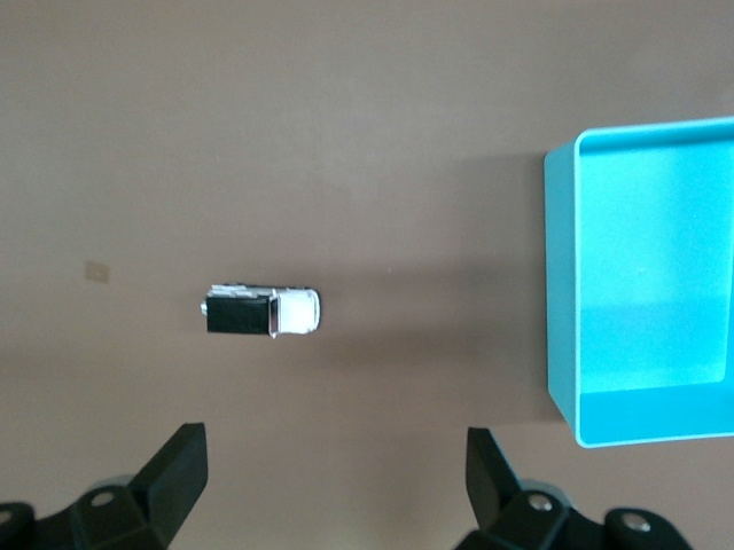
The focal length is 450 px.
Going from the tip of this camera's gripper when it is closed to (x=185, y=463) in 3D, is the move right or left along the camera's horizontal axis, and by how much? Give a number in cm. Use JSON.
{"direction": "left", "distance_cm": 4.5}

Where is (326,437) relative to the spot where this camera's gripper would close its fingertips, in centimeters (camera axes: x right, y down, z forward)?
(-4.5, 14.7, 40.7)

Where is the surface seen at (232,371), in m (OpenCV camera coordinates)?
(-0.173, 0.119, 0.556)

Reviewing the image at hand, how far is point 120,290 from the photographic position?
0.538 meters

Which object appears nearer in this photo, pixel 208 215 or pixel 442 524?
pixel 208 215

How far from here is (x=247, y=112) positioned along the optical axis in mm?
500

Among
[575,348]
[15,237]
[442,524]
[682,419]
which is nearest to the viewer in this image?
[575,348]

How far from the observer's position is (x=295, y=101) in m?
0.498

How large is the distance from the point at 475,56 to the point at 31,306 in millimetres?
606

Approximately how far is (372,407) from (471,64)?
423mm

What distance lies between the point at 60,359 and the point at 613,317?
2.266 ft

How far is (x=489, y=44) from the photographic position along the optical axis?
0.486 meters

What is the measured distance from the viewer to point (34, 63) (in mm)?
492

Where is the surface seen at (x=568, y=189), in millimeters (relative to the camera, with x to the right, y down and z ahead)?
(196, -86, 436)

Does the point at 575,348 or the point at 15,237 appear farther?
the point at 15,237

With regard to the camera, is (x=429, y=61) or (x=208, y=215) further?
(x=208, y=215)

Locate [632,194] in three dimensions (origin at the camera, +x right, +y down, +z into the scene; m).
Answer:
(0.305, -0.096, 0.512)

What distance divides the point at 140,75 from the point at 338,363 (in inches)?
15.94

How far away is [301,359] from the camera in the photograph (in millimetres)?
552

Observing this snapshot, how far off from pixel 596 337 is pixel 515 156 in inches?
9.60

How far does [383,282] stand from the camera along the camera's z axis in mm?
534

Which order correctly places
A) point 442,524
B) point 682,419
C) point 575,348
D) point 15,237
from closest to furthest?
point 575,348 → point 682,419 → point 15,237 → point 442,524

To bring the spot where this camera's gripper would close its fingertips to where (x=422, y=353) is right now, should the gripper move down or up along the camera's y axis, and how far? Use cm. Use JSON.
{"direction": "down", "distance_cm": 3.5}

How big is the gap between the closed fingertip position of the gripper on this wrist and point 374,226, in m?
0.378

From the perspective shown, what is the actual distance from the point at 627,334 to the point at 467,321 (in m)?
0.200

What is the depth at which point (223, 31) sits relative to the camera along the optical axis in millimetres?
485

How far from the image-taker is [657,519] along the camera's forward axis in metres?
0.096
